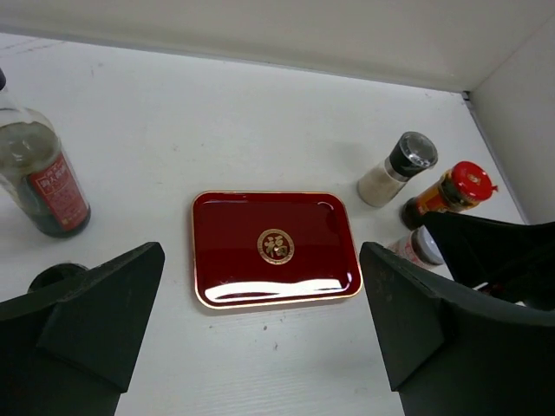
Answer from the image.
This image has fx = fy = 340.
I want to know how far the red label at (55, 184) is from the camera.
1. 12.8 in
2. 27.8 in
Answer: 1. 12.8 in
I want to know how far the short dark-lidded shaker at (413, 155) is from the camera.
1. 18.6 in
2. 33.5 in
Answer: 1. 18.6 in
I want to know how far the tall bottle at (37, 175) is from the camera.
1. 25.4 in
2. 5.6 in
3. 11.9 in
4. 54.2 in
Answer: 3. 11.9 in
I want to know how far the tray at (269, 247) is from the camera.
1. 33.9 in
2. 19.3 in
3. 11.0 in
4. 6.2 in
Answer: 2. 19.3 in
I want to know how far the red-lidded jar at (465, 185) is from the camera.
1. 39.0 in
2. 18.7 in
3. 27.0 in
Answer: 2. 18.7 in
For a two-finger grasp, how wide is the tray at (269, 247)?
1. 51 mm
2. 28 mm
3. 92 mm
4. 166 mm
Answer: 4. 166 mm
